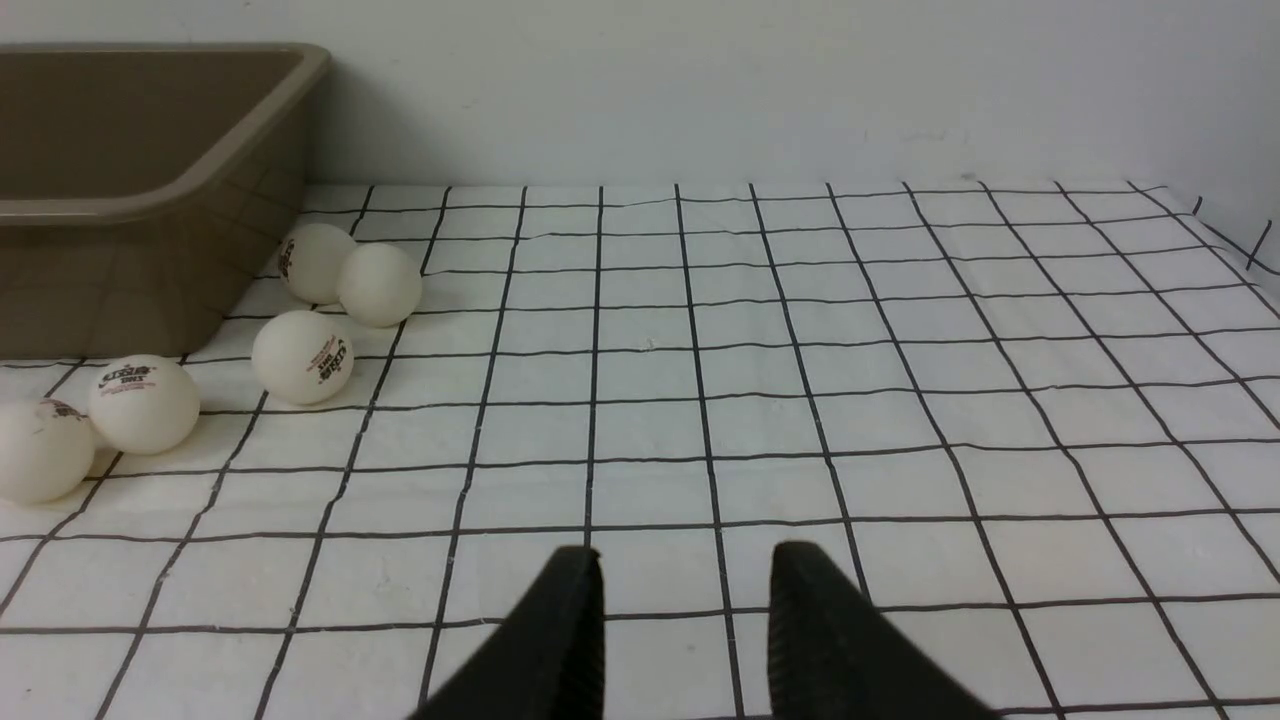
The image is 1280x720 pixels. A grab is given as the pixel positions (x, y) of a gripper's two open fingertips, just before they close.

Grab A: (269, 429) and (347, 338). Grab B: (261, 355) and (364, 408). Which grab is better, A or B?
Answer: A

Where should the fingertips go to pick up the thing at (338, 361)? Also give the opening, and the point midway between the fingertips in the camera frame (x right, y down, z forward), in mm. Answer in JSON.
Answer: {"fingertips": [[251, 433], [359, 334]], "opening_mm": 76, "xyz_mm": [-152, 2, 395]}

